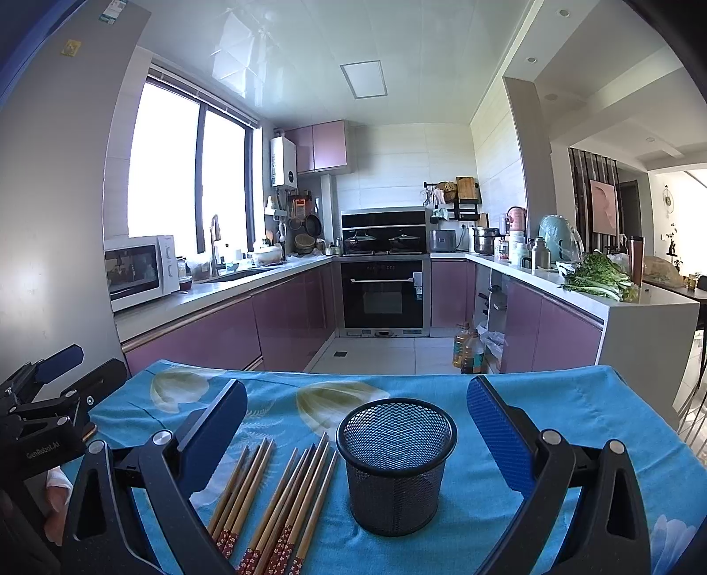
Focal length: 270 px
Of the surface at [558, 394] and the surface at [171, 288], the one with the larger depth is the surface at [171, 288].
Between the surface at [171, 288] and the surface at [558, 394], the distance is 1.22 metres.
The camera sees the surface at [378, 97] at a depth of 1.93 metres.
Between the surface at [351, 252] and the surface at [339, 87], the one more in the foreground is the surface at [339, 87].
